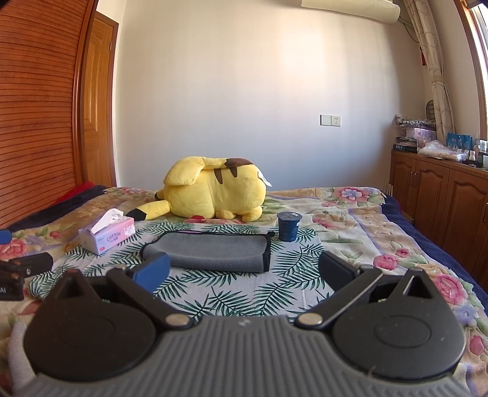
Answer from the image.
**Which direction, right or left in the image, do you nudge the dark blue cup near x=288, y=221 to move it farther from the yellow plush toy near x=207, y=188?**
Right.

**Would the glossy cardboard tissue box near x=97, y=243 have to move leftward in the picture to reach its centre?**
No.

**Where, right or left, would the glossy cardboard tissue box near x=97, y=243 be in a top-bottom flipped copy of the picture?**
Left.

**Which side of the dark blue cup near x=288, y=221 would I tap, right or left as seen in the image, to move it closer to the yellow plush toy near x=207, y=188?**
Right.

